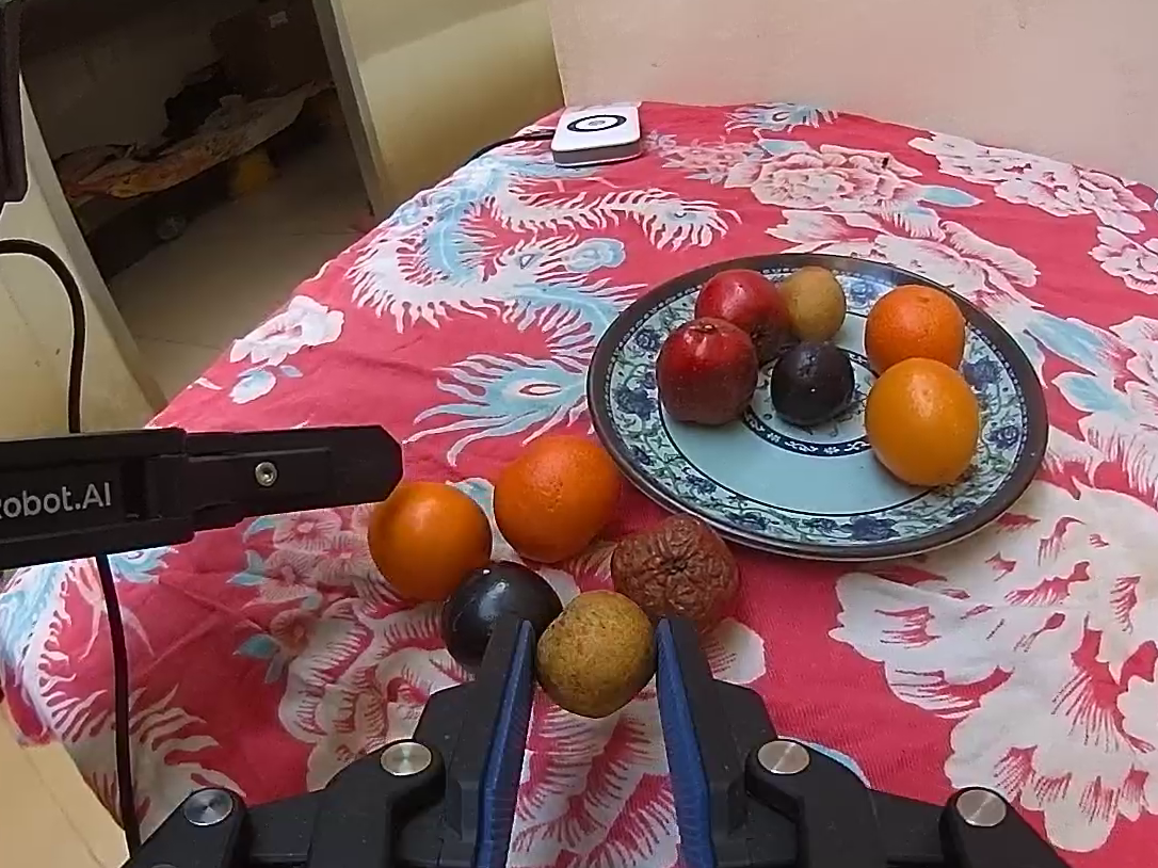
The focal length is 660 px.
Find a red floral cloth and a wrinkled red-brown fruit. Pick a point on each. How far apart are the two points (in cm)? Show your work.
Red floral cloth: at (1131, 603), depth ~ 13.4 cm
Wrinkled red-brown fruit: at (675, 571), depth ~ 14.1 cm
Difference across the image ~ 13.1 cm
Depth difference = 14.1 - 13.4 = 0.7 cm
Total distance = sqrt(difference across the image**2 + depth difference**2) = sqrt(13.1**2 + 0.7**2) = 13.1 cm
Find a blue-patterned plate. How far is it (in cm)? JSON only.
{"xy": [1003, 453], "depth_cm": 16.9}
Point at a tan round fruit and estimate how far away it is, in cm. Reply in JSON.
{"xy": [595, 653], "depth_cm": 11.4}
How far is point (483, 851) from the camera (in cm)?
6.8
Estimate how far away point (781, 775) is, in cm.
7.4
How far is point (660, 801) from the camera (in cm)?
12.6
